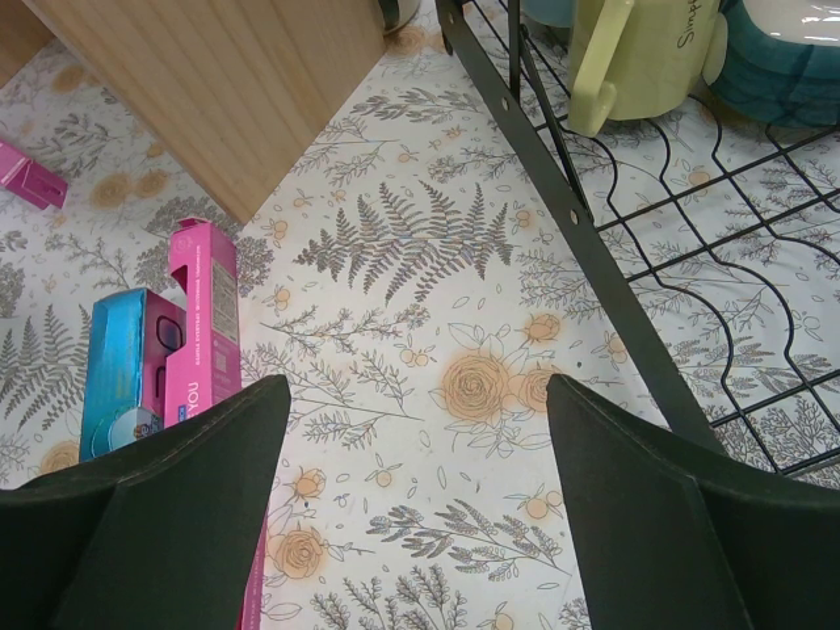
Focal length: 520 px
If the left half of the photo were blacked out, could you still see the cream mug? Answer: yes
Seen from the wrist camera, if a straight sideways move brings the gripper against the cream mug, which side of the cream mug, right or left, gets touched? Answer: left
